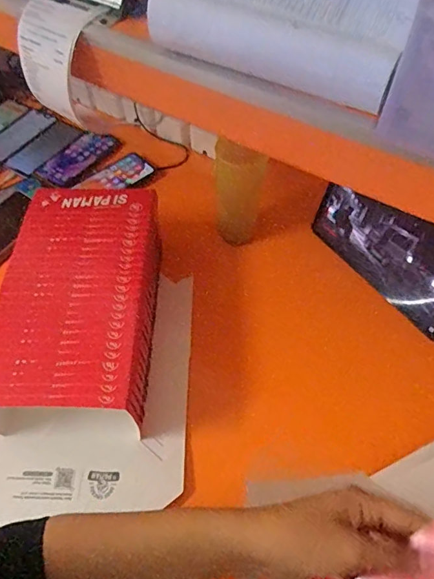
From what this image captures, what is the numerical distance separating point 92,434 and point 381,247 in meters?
0.46

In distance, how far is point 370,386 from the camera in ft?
2.41

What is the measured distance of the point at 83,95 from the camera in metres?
0.89

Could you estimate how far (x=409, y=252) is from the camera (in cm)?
61.7

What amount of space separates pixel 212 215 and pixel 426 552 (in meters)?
0.55

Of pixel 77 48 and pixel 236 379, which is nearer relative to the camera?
pixel 77 48

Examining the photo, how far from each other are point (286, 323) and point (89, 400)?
1.291 feet

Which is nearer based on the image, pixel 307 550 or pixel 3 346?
pixel 307 550

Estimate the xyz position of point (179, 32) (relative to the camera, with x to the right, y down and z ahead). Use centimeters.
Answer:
(-3.3, -22.5, 40.2)

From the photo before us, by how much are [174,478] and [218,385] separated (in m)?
0.26

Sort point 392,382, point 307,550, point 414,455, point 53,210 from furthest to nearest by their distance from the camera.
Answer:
point 392,382
point 53,210
point 414,455
point 307,550

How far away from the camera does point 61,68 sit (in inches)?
18.48

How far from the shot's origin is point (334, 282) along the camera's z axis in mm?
739

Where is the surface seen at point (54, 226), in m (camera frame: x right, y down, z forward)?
(-0.219, -0.084, 0.593)

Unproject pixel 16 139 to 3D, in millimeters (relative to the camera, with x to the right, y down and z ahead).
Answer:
(-407, -304, 894)

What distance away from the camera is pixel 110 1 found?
458 millimetres

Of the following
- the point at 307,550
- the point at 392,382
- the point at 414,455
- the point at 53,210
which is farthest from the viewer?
the point at 392,382

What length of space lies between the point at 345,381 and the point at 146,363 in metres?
0.36

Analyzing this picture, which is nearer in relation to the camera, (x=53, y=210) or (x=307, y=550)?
(x=307, y=550)

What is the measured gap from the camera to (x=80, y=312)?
0.52 m

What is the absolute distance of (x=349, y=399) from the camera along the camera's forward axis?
29.23 inches

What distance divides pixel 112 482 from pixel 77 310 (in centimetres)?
20.8

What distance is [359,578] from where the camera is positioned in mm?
317
